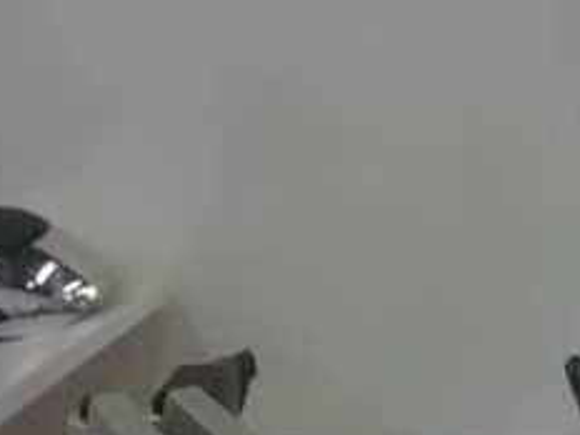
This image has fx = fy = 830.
<question>From this vantage point, how far off is the spot at (163, 6)?
(A) 471 millimeters
(B) 701 millimeters
(C) 316 millimeters
(D) 1045 millimeters</question>
<answer>B</answer>
<question>Quick check: how far is the spot at (393, 381) from the spot at (163, 6)?
(A) 211 millimeters
(B) 373 millimeters
(C) 119 millimeters
(D) 662 millimeters</question>
<answer>B</answer>
<question>How far does the spot at (188, 316) sit from the spot at (466, 256)?
(A) 254 millimeters
(B) 514 millimeters
(C) 1042 millimeters
(D) 125 millimeters</question>
<answer>A</answer>
<question>what is distance of the spot at (393, 381) to the camera
(A) 393 millimeters
(B) 2311 millimeters
(C) 1281 millimeters
(D) 710 millimeters</question>
<answer>D</answer>
<question>Need depth of the spot at (466, 256) from the camera.
(A) 433 millimeters
(B) 671 millimeters</question>
<answer>B</answer>
<question>Which is at less depth: the spot at (538, 96) or the spot at (6, 171)?
(A) the spot at (538, 96)
(B) the spot at (6, 171)</question>
<answer>A</answer>
<question>What's the z-distance of the spot at (278, 318) from the camera?
(A) 184 millimeters
(B) 92 millimeters
(C) 366 millimeters
(D) 729 millimeters</question>
<answer>D</answer>
<question>What's the depth of the spot at (188, 316) in this frame?
(A) 753 millimeters
(B) 342 millimeters
(C) 156 millimeters</question>
<answer>A</answer>
